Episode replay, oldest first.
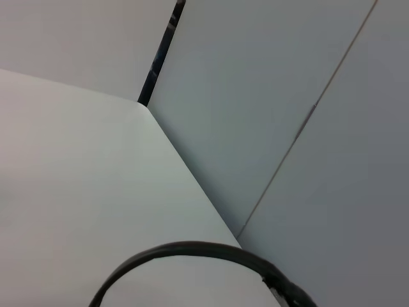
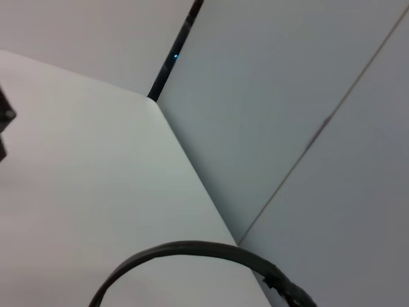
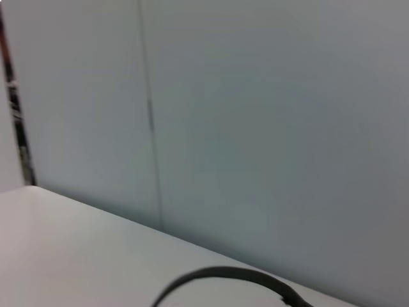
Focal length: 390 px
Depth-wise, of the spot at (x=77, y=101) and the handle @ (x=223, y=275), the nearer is the handle @ (x=223, y=275).
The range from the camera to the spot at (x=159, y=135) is 57 cm.
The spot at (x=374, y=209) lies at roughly 39 cm from the camera.
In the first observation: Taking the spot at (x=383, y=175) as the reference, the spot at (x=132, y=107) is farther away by 39 cm.
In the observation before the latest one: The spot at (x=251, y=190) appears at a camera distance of 53 cm.
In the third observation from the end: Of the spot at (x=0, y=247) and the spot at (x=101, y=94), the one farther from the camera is the spot at (x=101, y=94).
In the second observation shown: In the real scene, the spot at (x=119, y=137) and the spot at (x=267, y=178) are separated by 24 cm, point to point.
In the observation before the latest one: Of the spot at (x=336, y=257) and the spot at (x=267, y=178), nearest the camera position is the spot at (x=336, y=257).
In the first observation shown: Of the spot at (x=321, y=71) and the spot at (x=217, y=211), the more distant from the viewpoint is the spot at (x=217, y=211).
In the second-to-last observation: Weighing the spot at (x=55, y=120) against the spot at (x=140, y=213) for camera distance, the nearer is the spot at (x=140, y=213).
